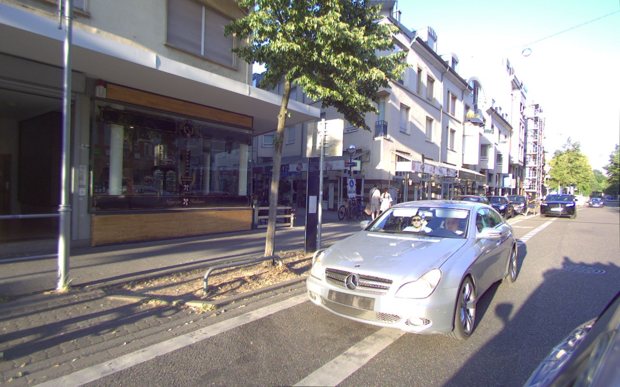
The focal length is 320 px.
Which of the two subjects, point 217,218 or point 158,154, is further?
point 158,154

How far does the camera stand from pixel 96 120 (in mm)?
7205

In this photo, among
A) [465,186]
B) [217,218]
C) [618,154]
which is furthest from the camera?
[618,154]

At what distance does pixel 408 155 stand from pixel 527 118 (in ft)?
136

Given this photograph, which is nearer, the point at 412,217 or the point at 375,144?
the point at 412,217

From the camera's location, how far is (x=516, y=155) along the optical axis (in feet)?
147

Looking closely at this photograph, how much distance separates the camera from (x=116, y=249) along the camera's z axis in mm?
7045

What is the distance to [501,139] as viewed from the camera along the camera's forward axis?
40.5m

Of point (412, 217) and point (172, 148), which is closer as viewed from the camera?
point (412, 217)

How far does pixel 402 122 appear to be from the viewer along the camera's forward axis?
19.4 meters

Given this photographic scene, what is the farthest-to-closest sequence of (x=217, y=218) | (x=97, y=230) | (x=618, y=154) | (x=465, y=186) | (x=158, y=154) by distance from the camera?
(x=618, y=154), (x=465, y=186), (x=158, y=154), (x=217, y=218), (x=97, y=230)

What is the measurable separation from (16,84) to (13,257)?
320cm

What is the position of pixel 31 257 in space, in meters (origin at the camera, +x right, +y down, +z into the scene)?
(-5.21, 1.23, 6.09)

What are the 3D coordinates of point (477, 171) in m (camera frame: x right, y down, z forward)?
(14.16, -1.47, 26.48)

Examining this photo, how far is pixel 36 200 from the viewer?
9419 millimetres

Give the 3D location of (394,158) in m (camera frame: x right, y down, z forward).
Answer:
(5.04, -1.72, 18.18)

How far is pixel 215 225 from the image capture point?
9.52 metres

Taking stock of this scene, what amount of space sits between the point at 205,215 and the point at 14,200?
6.65 metres

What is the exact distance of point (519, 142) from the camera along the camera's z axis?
44713 mm

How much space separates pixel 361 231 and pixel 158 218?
5.83 meters

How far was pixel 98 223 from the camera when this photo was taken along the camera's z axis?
724cm

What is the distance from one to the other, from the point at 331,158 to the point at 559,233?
1278 cm

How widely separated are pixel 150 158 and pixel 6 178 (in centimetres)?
724
